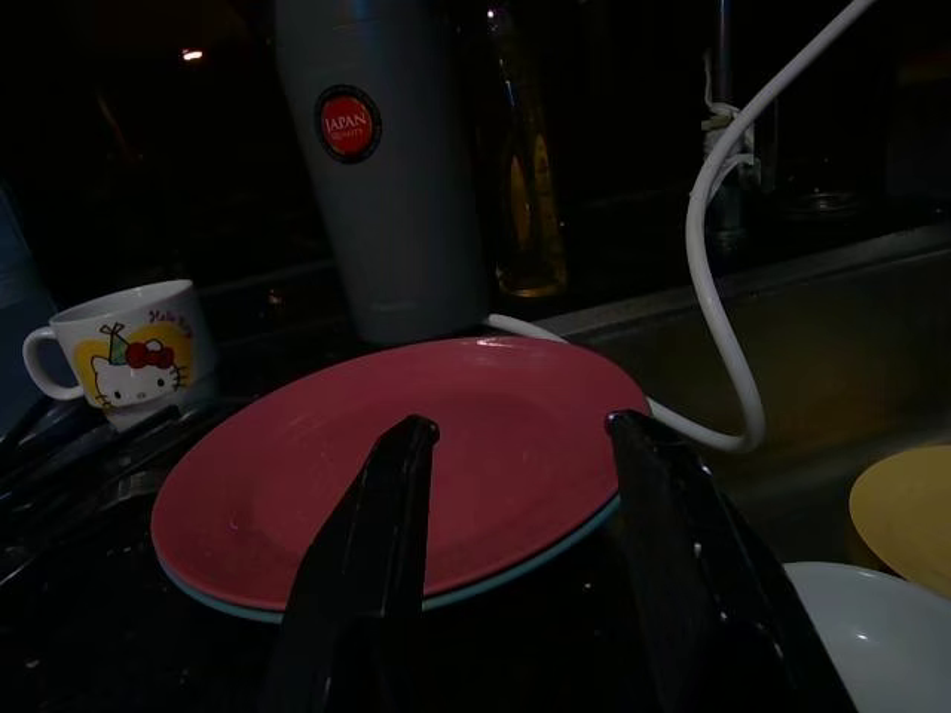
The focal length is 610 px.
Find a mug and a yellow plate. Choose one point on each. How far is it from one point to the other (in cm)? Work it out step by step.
Mug: pixel (137, 345), depth ≈ 36.4 cm
Yellow plate: pixel (899, 501), depth ≈ 49.5 cm
Offset across the image ≈ 56.6 cm
Depth offset = 49.5 − 36.4 = 13.1 cm
Straight-line distance = √(offset across the image² + depth offset²) = √(56.6² + 13.1²) = 58.1 cm
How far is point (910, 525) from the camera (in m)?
0.47
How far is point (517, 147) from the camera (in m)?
0.47
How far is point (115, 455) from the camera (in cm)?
34.0
